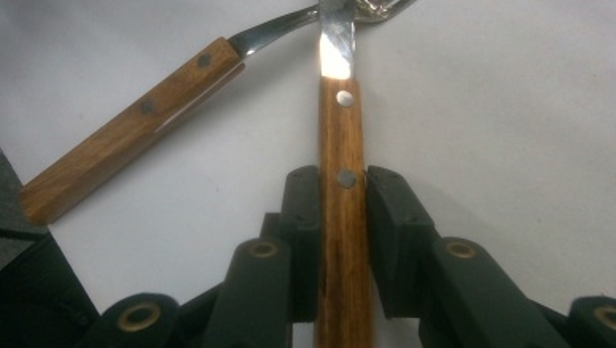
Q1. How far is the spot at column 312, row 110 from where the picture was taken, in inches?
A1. 5.1

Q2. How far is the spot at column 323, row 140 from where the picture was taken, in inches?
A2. 3.8

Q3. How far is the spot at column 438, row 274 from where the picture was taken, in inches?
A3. 2.4

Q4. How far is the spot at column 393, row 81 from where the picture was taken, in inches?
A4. 5.0

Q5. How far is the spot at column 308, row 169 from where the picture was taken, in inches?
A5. 4.0

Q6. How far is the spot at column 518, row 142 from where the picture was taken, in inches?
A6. 4.4

